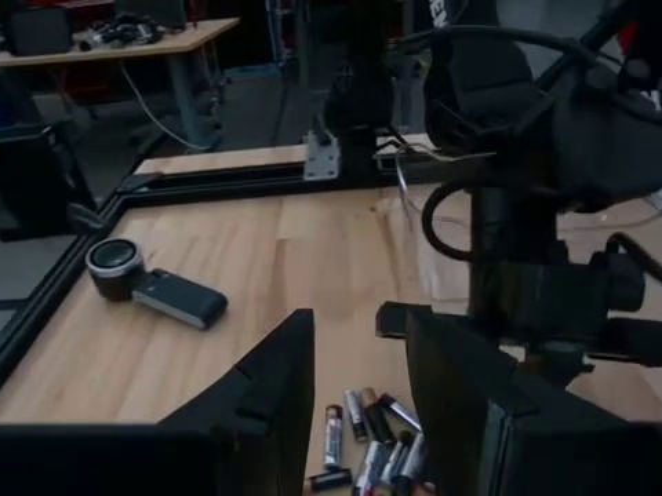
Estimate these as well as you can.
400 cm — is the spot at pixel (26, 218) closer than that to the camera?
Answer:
yes
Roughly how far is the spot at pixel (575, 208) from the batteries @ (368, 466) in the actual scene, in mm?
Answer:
~216 mm
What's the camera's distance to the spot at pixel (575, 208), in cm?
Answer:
26.0 cm from the camera.
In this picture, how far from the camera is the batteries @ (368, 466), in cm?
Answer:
The batteries @ (368, 466) sits about 31.3 cm away.
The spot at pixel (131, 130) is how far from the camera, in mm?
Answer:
3302 mm from the camera.
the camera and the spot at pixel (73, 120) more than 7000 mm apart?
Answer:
no
